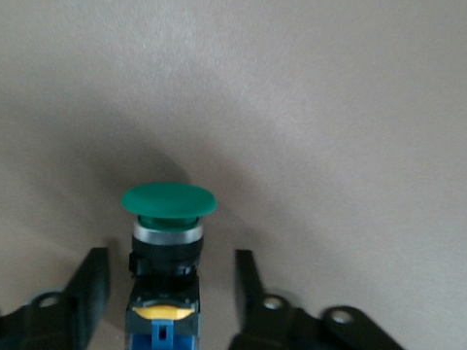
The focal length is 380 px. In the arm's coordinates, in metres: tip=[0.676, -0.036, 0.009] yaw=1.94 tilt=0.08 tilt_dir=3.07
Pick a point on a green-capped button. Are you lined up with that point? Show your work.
Green-capped button: pixel (168, 238)
Where the gripper would land: (173, 270)
Gap right in the image ≈ -0.002 m
Gap up in the image ≈ 0.020 m
Image right, in the arm's axes = (cos(yaw), sin(yaw)) = (cos(1.94), sin(1.94)) = (-0.361, 0.933)
Image up, in the arm's axes = (-sin(yaw), cos(yaw)) = (-0.933, -0.361)
Move = gap right × image right + gap up × image up = -0.002 × (-0.361, 0.933) + 0.020 × (-0.933, -0.361) = (-0.018, -0.009) m
New position = tip + move = (0.676, -0.036) + (-0.018, -0.009) = (0.658, -0.045) m
Distance to move = √((-0.018)² + (-0.009)²) = 0.02012 m
Lined up (within 0.02 m)? 0.02012 ≥ 0.02, so no
